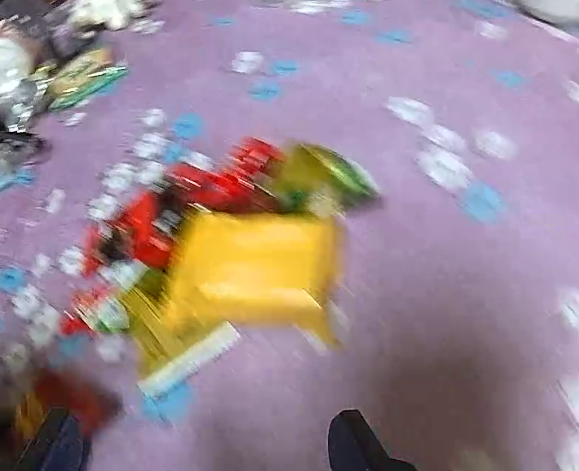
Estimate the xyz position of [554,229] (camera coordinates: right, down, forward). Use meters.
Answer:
(0.129, -0.007, 0.194)

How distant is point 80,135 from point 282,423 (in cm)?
30.8

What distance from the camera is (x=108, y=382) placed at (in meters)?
0.216

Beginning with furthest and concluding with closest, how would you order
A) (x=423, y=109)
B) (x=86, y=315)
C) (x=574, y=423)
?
(x=423, y=109) → (x=86, y=315) → (x=574, y=423)

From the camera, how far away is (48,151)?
1.212 feet

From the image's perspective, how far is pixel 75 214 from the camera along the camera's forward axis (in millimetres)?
301

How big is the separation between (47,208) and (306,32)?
0.253 metres

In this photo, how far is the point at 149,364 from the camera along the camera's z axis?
20.0 centimetres

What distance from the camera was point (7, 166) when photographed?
14.94 inches

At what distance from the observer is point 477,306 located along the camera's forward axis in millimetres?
187

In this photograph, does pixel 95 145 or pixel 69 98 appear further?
pixel 69 98

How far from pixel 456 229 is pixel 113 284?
0.632 ft

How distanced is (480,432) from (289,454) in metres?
0.079

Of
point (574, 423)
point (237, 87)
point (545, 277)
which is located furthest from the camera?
point (237, 87)

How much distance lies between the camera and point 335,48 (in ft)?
1.069

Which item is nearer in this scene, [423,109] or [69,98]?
[423,109]

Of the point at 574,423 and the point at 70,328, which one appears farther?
the point at 70,328

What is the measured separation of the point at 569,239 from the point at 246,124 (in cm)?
21.0

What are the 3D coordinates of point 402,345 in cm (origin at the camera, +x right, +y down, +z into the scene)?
(4.9, 4.5, 18.7)

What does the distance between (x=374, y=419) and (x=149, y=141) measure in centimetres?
25.1

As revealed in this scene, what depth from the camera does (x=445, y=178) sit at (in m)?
0.230

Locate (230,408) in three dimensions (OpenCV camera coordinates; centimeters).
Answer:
(-2.5, 7.7, 19.1)

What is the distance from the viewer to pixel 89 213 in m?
0.296
